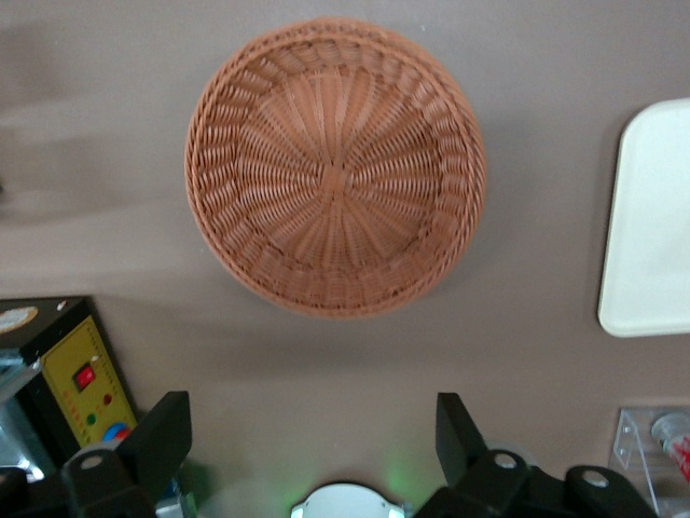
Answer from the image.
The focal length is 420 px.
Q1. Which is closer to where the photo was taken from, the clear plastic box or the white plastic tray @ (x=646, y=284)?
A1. The white plastic tray

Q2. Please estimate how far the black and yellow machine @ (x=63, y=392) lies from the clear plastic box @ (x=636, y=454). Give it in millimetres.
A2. 763 millimetres

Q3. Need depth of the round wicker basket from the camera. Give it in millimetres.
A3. 439 millimetres

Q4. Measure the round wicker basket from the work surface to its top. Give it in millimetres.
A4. 59 millimetres

